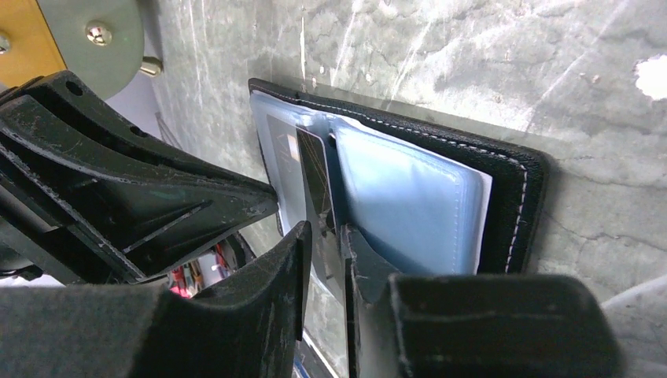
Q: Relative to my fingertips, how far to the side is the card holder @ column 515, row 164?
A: right: 4.5 cm
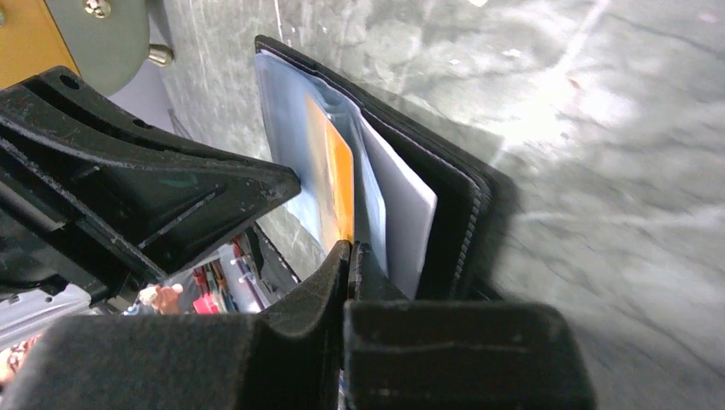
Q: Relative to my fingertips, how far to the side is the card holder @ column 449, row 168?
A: right: 2.9 cm
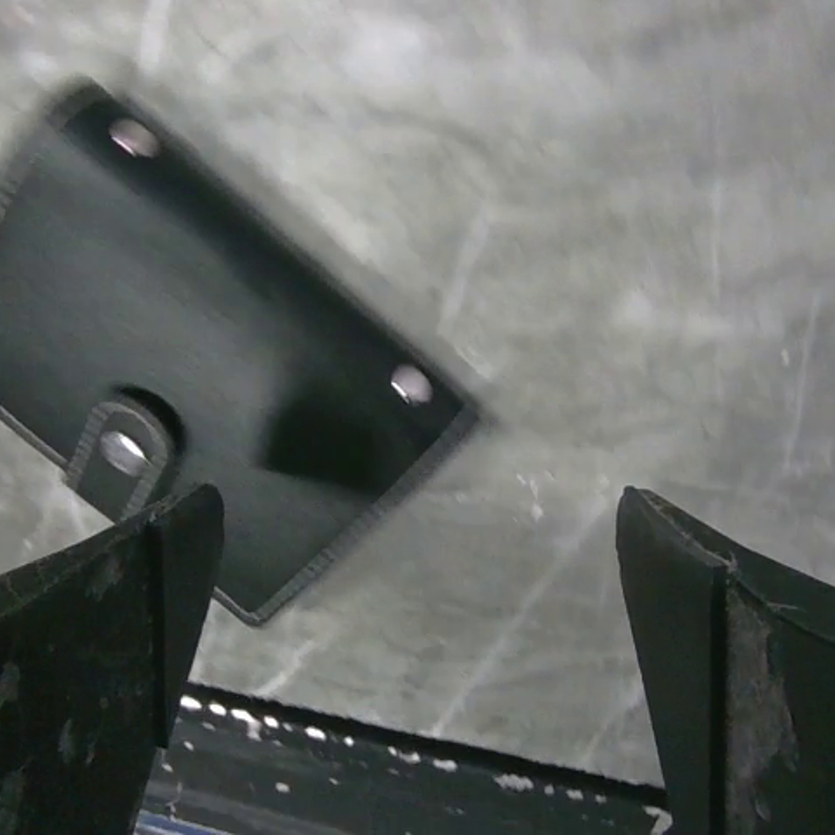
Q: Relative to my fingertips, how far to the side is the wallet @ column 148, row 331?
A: left: 6.3 cm
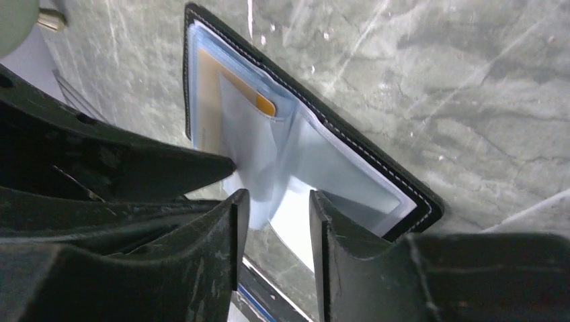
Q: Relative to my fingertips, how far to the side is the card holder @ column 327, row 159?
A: right: 2.3 cm
